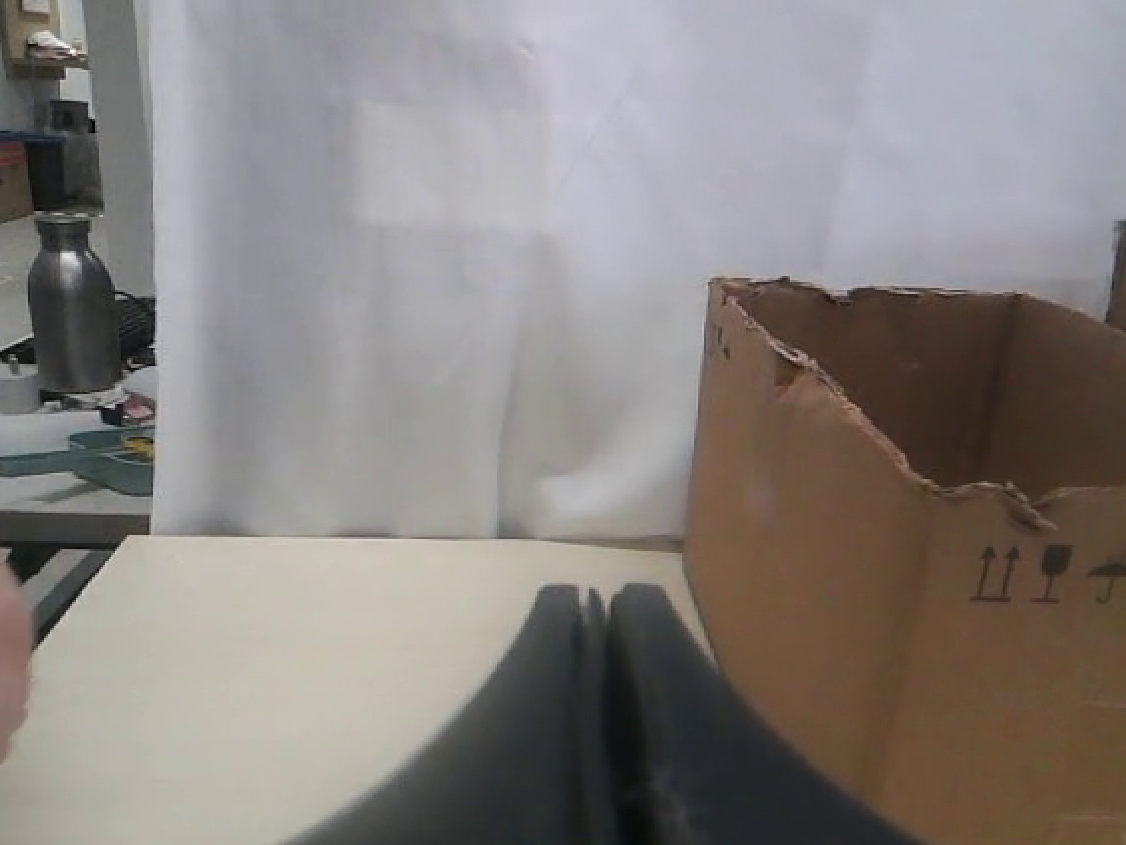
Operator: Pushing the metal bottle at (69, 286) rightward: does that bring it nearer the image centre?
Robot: Yes.
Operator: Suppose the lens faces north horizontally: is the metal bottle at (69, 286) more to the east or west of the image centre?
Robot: West.
